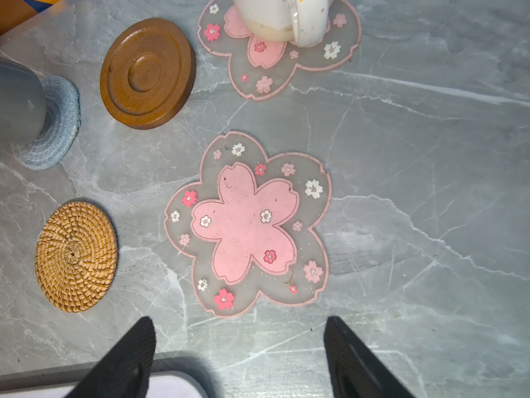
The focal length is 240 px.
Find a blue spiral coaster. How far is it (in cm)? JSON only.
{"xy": [54, 134], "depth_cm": 27.6}
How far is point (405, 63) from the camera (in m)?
0.192
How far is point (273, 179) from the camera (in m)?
0.209
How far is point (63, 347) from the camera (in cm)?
25.1
